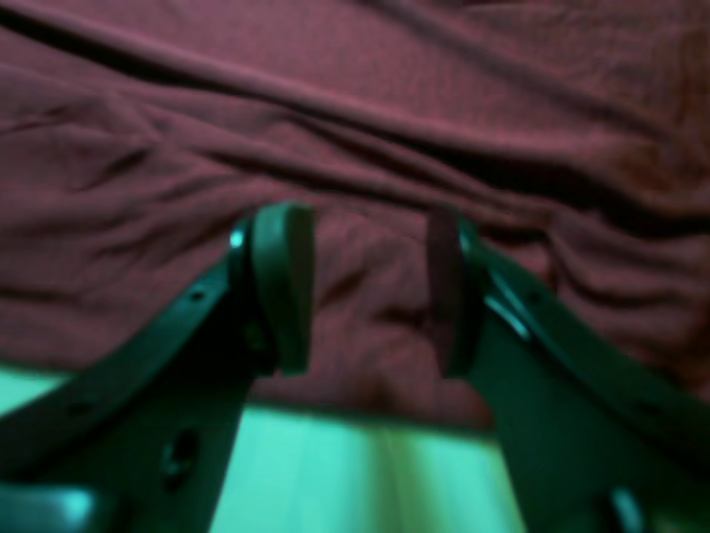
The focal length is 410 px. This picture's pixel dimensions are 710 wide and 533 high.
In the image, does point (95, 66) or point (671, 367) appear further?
point (95, 66)

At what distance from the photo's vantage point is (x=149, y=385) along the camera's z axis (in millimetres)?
60

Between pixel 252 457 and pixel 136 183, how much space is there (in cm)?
13.2

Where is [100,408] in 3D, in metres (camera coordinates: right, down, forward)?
(-0.033, 0.019, 0.054)

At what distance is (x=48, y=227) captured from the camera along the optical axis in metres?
0.187

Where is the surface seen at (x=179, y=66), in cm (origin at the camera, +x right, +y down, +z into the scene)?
(-9.1, -10.4, 21.3)

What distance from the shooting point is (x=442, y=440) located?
14.1cm

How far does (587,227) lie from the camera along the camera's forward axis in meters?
0.165

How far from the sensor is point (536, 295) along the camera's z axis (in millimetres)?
78

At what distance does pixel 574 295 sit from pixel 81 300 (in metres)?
0.204

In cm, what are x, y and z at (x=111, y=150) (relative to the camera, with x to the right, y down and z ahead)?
(-11.7, -5.6, 19.8)

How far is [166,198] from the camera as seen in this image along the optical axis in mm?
186

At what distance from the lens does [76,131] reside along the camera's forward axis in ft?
0.673

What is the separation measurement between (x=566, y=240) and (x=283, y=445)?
0.139 meters

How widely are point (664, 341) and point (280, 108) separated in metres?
0.189

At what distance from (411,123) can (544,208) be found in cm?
7.1

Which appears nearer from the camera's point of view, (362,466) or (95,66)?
(362,466)

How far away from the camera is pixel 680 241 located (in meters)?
0.158

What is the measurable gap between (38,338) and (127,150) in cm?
9.2

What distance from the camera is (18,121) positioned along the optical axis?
21.1cm
